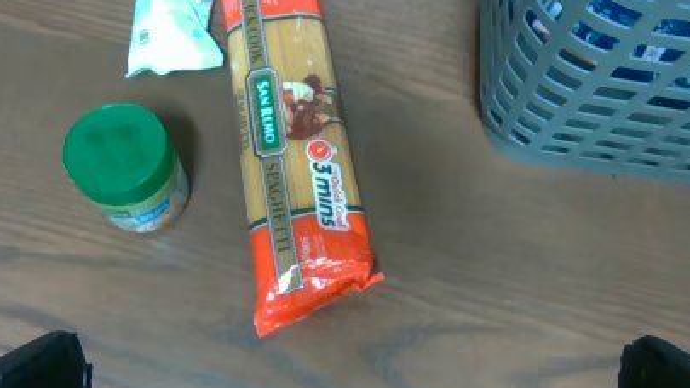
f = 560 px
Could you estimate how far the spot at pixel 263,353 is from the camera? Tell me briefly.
15.6 inches or so.
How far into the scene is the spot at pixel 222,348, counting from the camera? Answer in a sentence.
It's roughly 15.5 inches from the lens.
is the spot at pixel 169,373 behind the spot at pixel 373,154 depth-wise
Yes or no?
no
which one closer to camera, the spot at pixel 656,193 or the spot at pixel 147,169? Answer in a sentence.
I'd say the spot at pixel 147,169.
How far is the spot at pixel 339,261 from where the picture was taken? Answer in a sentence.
The spot at pixel 339,261 sits about 15.3 inches away.
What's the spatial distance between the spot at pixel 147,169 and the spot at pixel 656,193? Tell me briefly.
Best guess: 16.0 inches.
